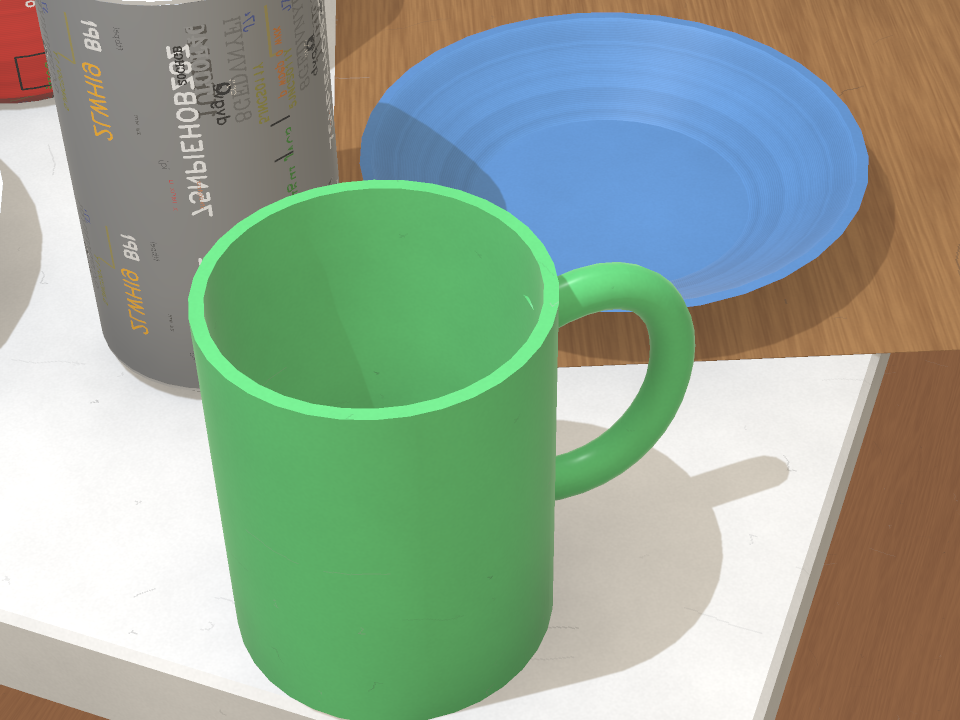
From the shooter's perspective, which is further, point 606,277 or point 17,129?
point 17,129

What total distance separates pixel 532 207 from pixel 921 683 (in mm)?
990

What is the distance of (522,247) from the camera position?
36.9 centimetres

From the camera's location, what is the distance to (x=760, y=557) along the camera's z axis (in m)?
0.42

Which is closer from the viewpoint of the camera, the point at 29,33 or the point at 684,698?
the point at 684,698

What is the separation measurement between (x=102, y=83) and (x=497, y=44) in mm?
175

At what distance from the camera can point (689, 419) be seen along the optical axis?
45.9cm

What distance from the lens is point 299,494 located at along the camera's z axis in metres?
0.35

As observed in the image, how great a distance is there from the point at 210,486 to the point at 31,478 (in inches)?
1.76

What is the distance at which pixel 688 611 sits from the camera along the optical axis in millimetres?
413

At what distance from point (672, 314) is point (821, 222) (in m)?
0.11

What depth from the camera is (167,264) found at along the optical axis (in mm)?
436

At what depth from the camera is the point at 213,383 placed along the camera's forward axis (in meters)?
0.34

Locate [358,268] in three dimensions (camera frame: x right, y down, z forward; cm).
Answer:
(-2.6, -2.0, 39.5)

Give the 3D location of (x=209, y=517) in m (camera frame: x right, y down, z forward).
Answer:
(-0.065, 0.038, 0.437)

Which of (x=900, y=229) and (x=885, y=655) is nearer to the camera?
(x=900, y=229)

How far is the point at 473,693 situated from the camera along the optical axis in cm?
39.2
